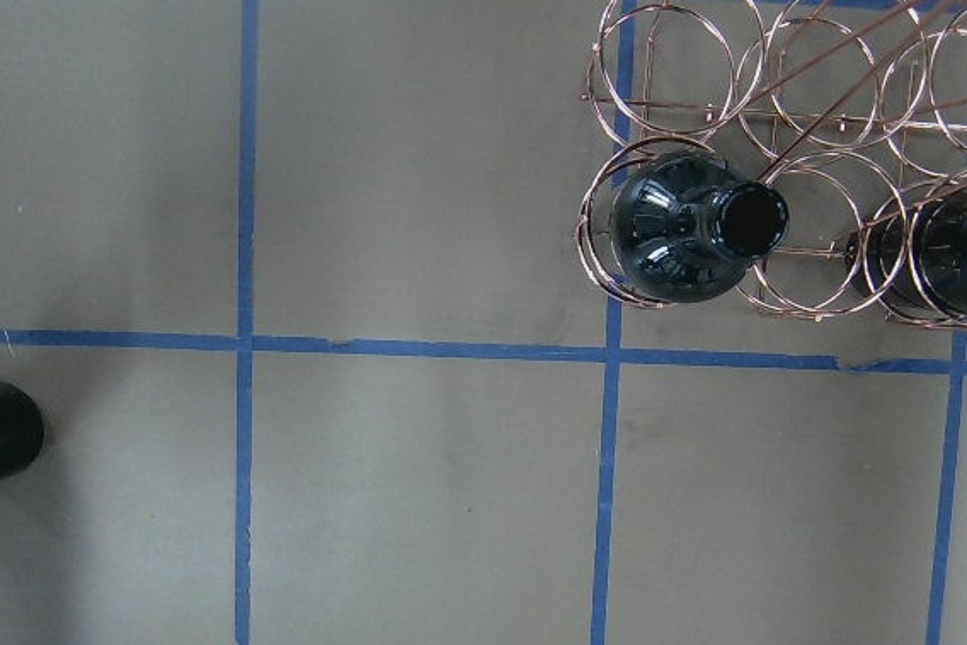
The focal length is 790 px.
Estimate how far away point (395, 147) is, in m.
0.511
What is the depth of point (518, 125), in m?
0.512
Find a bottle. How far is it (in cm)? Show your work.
Location: (686, 256)
Opposite edges: (637, 171), (743, 276)
Size in the image = √((743 - 637)² + (276 - 171)²) = 149 px
Actual size ≈ 7.0 cm
Distance from the camera = focal length × actual size / size in the image = 790 × 7.0 / 149 = 37.1 cm
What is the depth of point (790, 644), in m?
0.551
